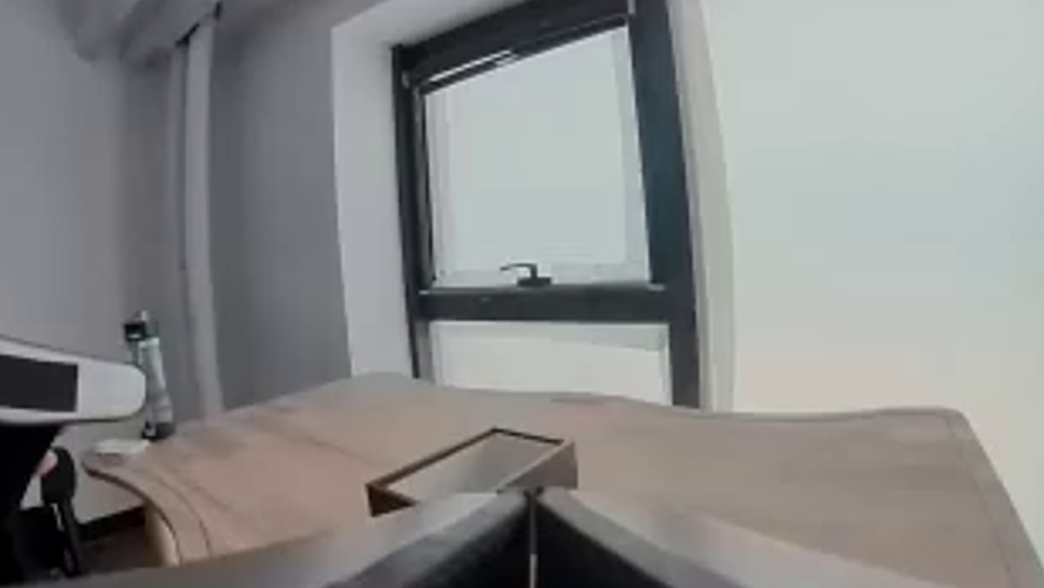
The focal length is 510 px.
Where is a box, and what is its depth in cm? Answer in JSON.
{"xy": [471, 468], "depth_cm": 59.2}
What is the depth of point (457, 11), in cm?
150.0
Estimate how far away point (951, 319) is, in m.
0.962
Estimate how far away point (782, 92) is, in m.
1.153
